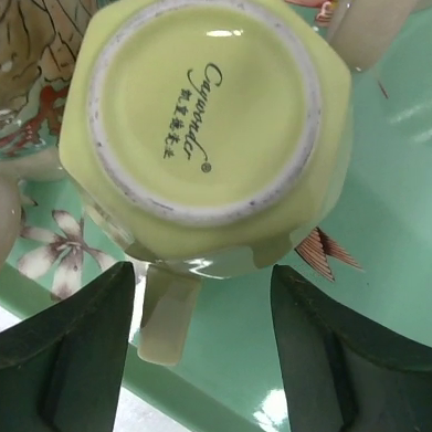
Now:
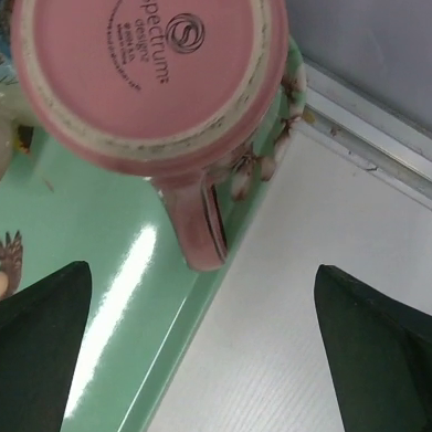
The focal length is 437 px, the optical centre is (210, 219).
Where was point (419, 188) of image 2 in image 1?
out of view
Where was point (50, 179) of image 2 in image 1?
[384, 82]
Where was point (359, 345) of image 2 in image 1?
on the gripper
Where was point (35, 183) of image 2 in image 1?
[365, 85]
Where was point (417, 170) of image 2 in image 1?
out of view
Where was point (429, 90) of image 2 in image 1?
out of view
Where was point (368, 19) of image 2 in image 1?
out of view
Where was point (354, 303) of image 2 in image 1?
on the gripper
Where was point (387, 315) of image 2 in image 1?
on the gripper
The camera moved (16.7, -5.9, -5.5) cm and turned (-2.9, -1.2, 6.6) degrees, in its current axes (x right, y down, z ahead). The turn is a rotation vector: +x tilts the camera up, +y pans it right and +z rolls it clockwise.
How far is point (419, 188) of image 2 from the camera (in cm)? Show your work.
Match in image 1: out of view, so can't triangulate
Estimated depth ≈ 25.1 cm
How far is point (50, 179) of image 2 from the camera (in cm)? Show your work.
Match in image 1: (384, 82)
Lens distortion: small
With the camera's turn undone = (384, 82) rotated by (2.9, 1.2, -6.6) degrees = (379, 36)
Shift in x = 379 - 50 = 329 px
Pixels from centre = 379 - 210 = 169 px
Depth = (focal length × move right - pixels from centre × move ahead) / shift = (437 × 16.7 - 169 × (-5.5)) / 329 = (7297.9 - (-929.5)) / 329 = 8227.4 / 329 = 25.0 cm
